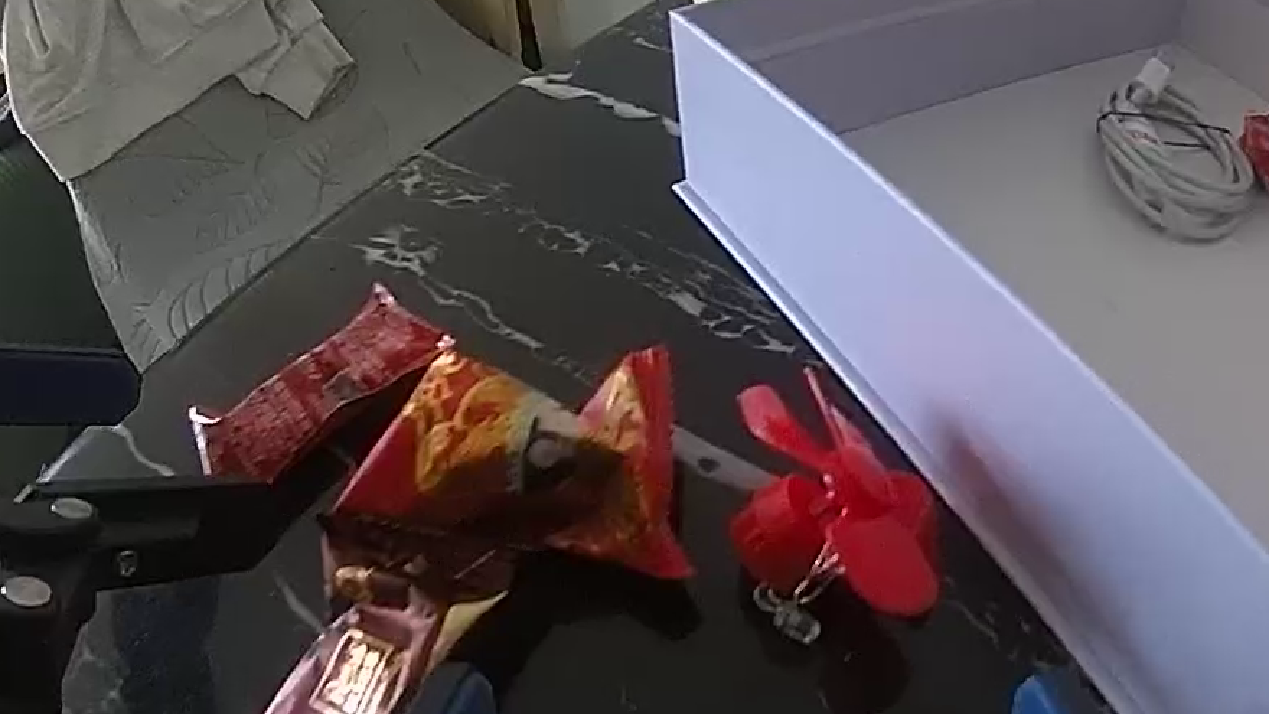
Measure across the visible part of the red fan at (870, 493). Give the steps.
True size ≈ 3.4 cm
Endpoints: (759, 488), (934, 497)
Size in the image = √((934 - 759)² + (497 - 488)²) = 175 px
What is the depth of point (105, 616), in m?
0.170
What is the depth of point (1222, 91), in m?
0.279
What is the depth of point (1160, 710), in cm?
14.1
